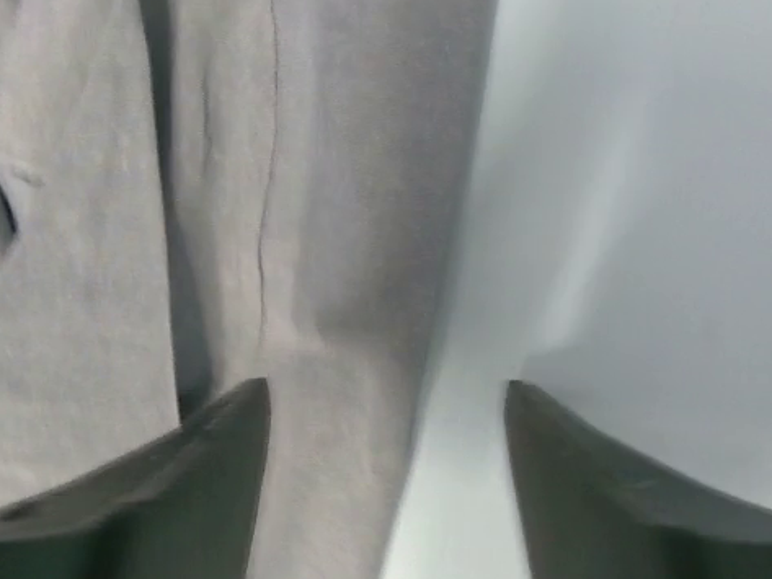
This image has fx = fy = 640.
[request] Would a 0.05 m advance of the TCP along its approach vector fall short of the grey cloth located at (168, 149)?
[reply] yes
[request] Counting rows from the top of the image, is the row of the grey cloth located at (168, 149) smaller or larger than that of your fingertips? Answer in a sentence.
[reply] The row number is smaller for the grey cloth located at (168, 149).
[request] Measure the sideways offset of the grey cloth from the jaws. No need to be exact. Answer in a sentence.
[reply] It comes to 0.06 m left.
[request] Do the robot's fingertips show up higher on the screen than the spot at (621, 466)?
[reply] Yes.
